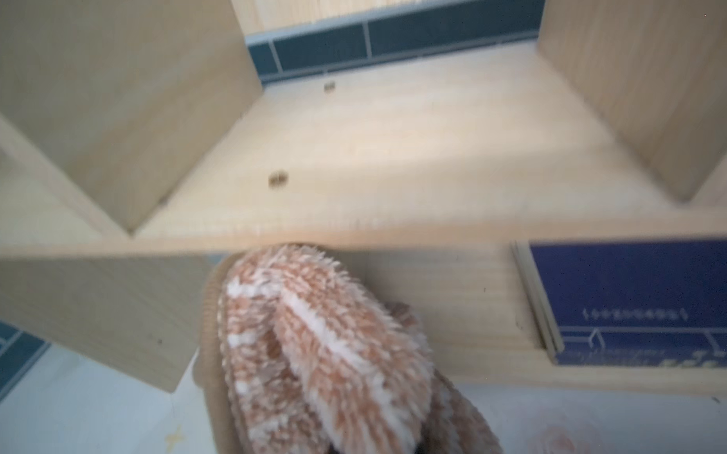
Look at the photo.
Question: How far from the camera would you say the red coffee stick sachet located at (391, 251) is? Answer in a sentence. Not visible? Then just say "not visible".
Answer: not visible

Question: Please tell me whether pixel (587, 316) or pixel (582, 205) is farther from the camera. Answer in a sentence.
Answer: Pixel (587, 316) is the farther one.

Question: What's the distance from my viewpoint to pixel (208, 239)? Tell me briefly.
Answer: 9.0 cm.

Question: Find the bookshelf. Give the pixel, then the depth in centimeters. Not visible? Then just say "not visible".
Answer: (395, 146), 10.8 cm

